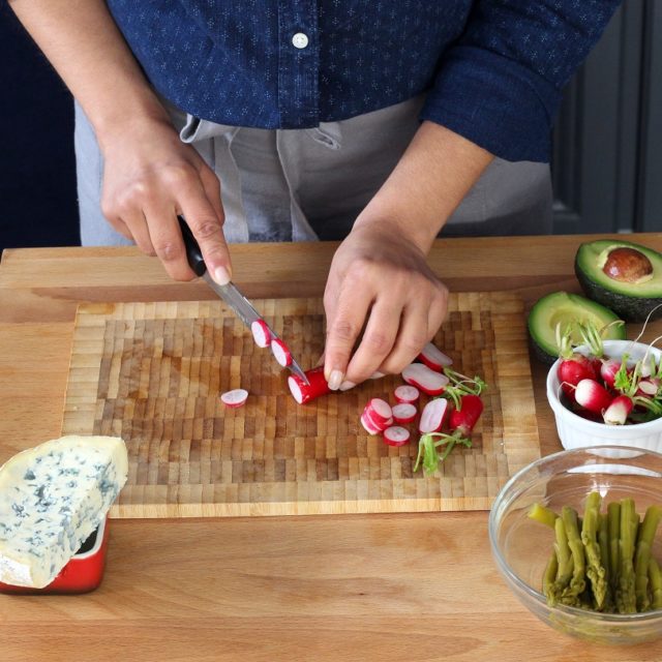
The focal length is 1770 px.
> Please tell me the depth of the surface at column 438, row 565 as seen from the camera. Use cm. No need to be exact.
~137 centimeters.
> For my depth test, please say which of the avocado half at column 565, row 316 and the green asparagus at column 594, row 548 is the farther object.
The avocado half.
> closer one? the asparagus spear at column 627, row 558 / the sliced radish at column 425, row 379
The asparagus spear.
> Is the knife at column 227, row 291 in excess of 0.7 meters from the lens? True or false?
True.
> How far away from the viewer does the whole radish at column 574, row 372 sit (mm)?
~1421 millimeters.
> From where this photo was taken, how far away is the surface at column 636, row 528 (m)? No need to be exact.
~1.31 meters.
